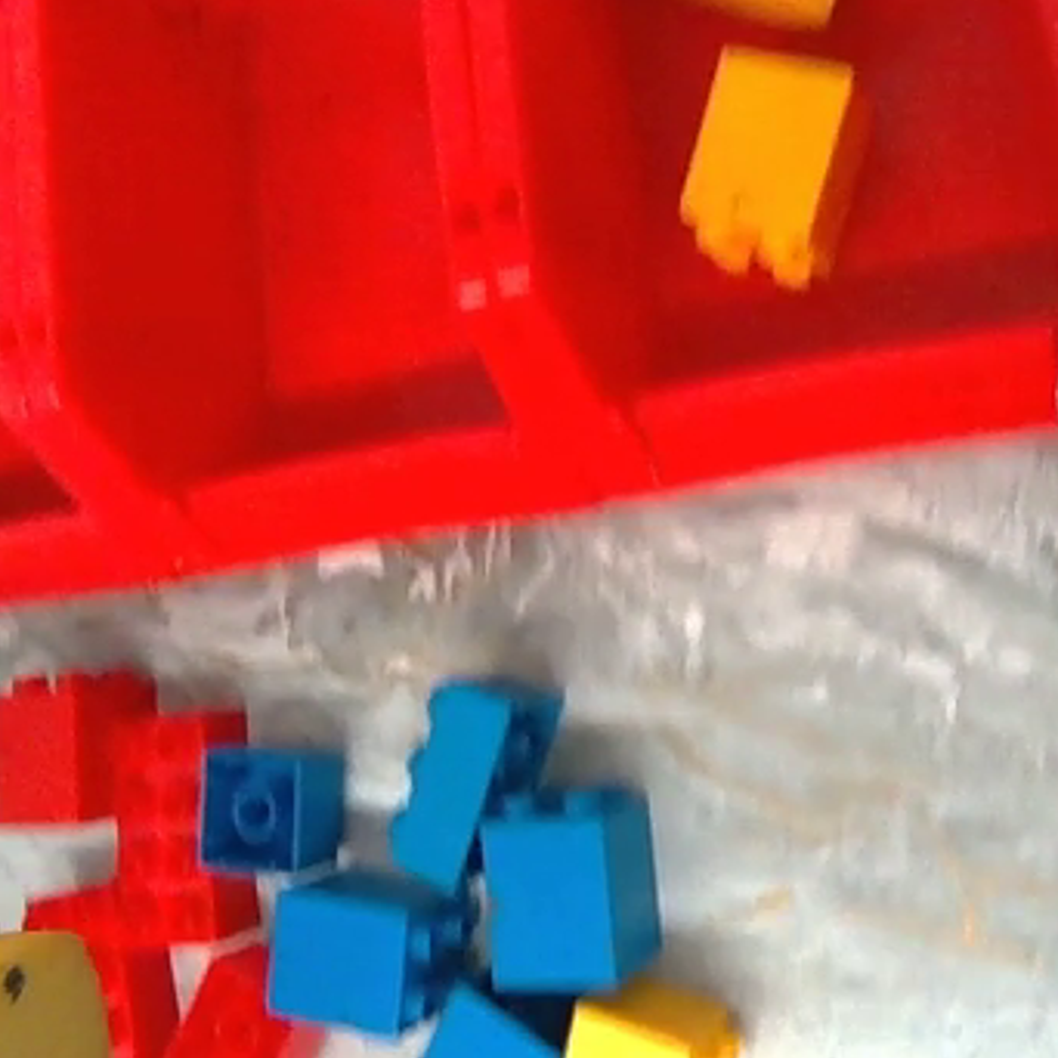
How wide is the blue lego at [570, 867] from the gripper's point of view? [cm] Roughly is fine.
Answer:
4 cm
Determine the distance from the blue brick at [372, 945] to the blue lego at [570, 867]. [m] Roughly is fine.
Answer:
0.06 m
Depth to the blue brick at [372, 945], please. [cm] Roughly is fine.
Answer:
29 cm
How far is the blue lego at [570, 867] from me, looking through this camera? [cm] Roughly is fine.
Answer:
28 cm
